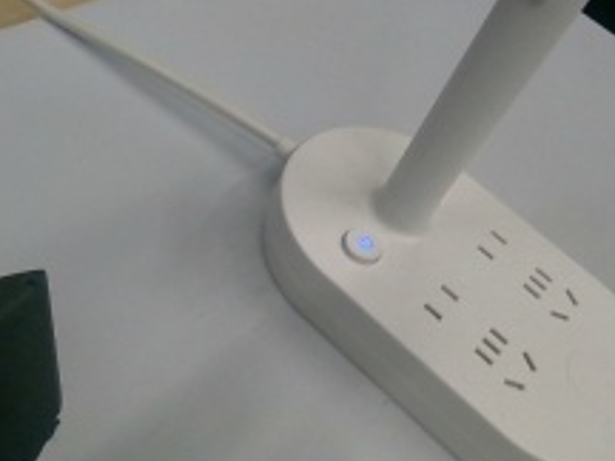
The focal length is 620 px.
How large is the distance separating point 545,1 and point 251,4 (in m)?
0.234

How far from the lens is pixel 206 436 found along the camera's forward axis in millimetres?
209

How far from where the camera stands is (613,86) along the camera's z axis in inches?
17.43

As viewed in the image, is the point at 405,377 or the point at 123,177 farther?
the point at 123,177

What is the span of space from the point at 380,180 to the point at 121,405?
0.450 ft

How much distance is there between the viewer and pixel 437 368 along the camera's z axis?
0.216 m

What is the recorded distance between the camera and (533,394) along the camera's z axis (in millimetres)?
221

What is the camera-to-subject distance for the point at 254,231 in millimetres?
268

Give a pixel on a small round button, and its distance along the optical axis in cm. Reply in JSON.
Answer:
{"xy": [357, 248], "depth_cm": 23.5}

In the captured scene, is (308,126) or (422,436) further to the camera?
(308,126)

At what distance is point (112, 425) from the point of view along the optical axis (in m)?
0.202

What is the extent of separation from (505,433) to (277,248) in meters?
0.107

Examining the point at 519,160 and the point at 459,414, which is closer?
the point at 459,414

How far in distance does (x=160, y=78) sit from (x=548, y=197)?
0.216 metres

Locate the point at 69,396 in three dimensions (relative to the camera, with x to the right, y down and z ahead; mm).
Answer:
(-79, 56, 203)

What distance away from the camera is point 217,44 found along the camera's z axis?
0.339 meters

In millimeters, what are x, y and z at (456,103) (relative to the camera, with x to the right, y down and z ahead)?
(49, -41, 205)

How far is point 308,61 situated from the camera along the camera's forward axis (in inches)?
13.95
